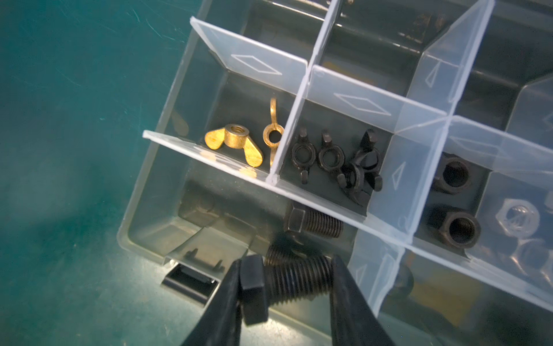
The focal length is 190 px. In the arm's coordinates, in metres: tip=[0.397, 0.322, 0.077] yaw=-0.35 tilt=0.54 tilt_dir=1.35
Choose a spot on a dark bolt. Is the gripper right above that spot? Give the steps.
Dark bolt: at (304, 219)
Going straight down, the gripper lands at: (285, 280)
Error right in the picture ≈ 0.013 m
Error up in the picture ≈ 0.021 m
Picture right, in the arm's axes = (cos(yaw), sin(yaw)) = (cos(-0.35), sin(-0.35)) = (0.939, -0.343)
Picture up, in the arm's axes = (-sin(yaw), cos(yaw)) = (0.343, 0.939)
Move = error right × picture right + error up × picture up = 0.013 × (0.939, -0.343) + 0.021 × (0.343, 0.939) = (0.019, 0.015) m
Goal = tip + move = (0.397, 0.322) + (0.019, 0.015) = (0.416, 0.337) m
Length of the move = √(0.019² + 0.015²) = 0.024 m
Lined up (within 0.02 m)? 0.024 ≥ 0.02, so no
